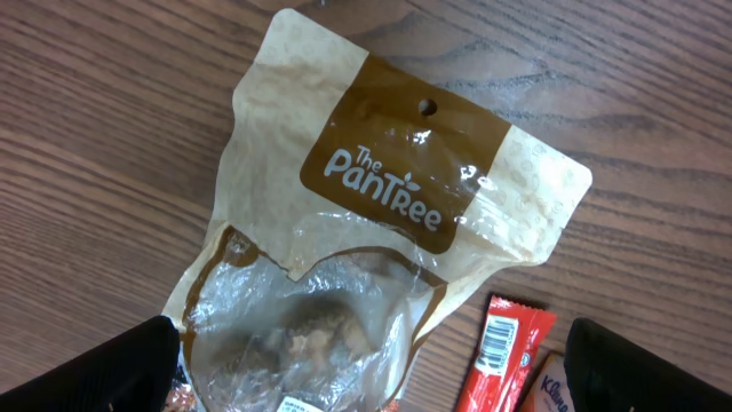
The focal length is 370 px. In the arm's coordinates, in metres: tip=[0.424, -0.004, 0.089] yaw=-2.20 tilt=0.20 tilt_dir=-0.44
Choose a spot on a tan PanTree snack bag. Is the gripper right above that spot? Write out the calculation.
Tan PanTree snack bag: at (392, 195)
Spot straight below the gripper: (370, 245)
Error right in the image ~ 0.009 m
Error up in the image ~ 0.022 m
Image right, in the arm's axes = (cos(yaw), sin(yaw)) = (cos(-2.20), sin(-2.20)) = (-0.589, -0.808)
Image up, in the arm's axes = (-sin(yaw), cos(yaw)) = (0.808, -0.589)
Move = error right * image right + error up * image up = 0.009 * (-0.589, -0.808) + 0.022 * (0.808, -0.589) = (0.012, -0.020) m
Target = tip + move = (0.424, -0.004) + (0.012, -0.020) = (0.436, -0.024) m
Distance to move = sqrt(0.012**2 + (-0.020)**2) = 0.023 m
Lined up (within 0.02 m)? 0.023 >= 0.02, so no
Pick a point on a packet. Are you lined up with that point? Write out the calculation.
Packet: at (519, 324)
Spot straight below the gripper: (370, 245)
Error right in the image ~ 0.076 m
Error up in the image ~ -0.048 m
Image right, in the arm's axes = (cos(yaw), sin(yaw)) = (cos(-2.20), sin(-2.20)) = (-0.589, -0.808)
Image up, in the arm's axes = (-sin(yaw), cos(yaw)) = (0.808, -0.589)
Move = error right * image right + error up * image up = 0.076 * (-0.589, -0.808) + (-0.048) * (0.808, -0.589) = (-0.084, -0.033) m
Target = tip + move = (0.424, -0.004) + (-0.084, -0.033) = (0.340, -0.037) m
Distance to move = sqrt((-0.084)**2 + (-0.033)**2) = 0.090 m
Lined up (within 0.02 m)? 0.090 >= 0.02, so no
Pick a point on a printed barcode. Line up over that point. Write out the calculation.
Printed barcode: at (499, 337)
Spot straight below the gripper: (370, 245)
Error right in the image ~ 0.066 m
Error up in the image ~ -0.056 m
Image right, in the arm's axes = (cos(yaw), sin(yaw)) = (cos(-2.20), sin(-2.20)) = (-0.589, -0.808)
Image up, in the arm's axes = (-sin(yaw), cos(yaw)) = (0.808, -0.589)
Move = error right * image right + error up * image up = 0.066 * (-0.589, -0.808) + (-0.056) * (0.808, -0.589) = (-0.084, -0.020) m
Target = tip + move = (0.424, -0.004) + (-0.084, -0.020) = (0.340, -0.024) m
Distance to move = sqrt((-0.084)**2 + (-0.020)**2) = 0.086 m
Lined up before the move (within 0.02 m)? 0.086 >= 0.02, so no
